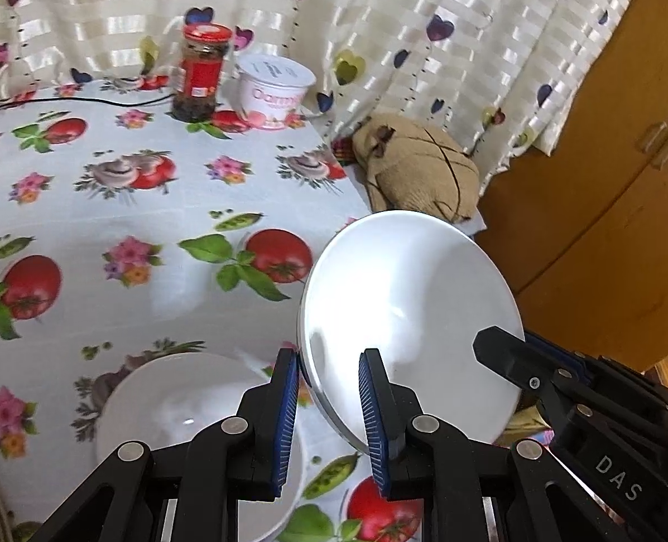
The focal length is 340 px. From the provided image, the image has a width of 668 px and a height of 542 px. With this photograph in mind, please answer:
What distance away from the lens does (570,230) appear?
2.447ft

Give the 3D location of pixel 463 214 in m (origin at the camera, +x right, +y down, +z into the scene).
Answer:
(0.264, -0.114, 0.658)

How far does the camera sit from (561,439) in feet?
0.300

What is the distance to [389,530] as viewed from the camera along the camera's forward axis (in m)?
0.210

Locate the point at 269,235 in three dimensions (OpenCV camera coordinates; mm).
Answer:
(-65, -37, 344)

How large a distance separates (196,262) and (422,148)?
0.523 metres

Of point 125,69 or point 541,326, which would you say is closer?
point 125,69

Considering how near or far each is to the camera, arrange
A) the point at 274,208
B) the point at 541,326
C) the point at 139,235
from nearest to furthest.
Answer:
the point at 139,235 → the point at 274,208 → the point at 541,326

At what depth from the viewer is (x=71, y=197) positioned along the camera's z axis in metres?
0.276

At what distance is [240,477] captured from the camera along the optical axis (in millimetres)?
64

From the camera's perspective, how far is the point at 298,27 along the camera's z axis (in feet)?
1.549

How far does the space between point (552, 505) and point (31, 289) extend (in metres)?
0.348

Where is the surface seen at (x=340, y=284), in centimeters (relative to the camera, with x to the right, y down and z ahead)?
(0.3, 0.6, 15.9)

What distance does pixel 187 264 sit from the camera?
11.38 inches

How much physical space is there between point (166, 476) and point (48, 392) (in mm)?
210

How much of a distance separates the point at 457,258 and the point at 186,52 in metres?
0.397

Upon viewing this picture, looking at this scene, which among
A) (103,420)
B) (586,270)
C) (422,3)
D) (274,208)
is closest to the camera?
(103,420)

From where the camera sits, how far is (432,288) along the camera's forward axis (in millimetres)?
178

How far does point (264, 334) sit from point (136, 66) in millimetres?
493

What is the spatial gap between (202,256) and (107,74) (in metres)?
0.409

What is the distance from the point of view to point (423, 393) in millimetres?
164

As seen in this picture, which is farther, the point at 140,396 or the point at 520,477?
the point at 140,396

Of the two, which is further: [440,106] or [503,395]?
[440,106]
